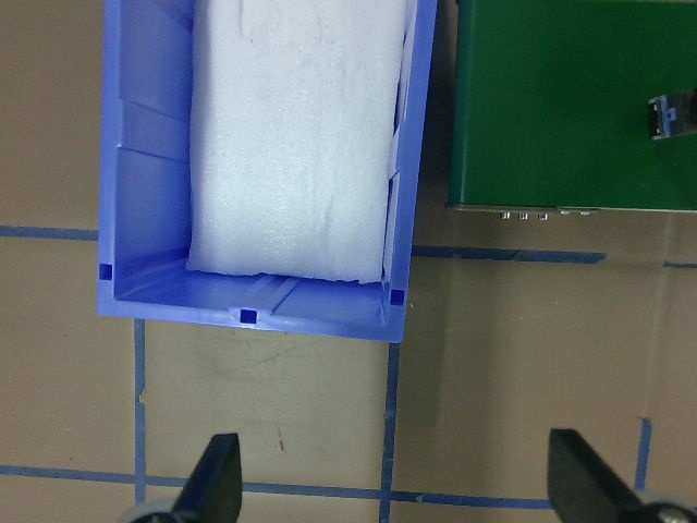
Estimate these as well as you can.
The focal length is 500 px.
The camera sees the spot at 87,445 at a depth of 19 inches.
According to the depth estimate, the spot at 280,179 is 16 inches from the camera.
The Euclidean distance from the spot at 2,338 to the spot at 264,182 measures 12 inches.
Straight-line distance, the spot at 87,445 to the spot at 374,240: 14 inches.
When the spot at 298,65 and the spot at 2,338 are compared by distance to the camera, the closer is the spot at 298,65.
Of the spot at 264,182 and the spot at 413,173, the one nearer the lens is the spot at 413,173.
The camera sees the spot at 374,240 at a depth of 17 inches.
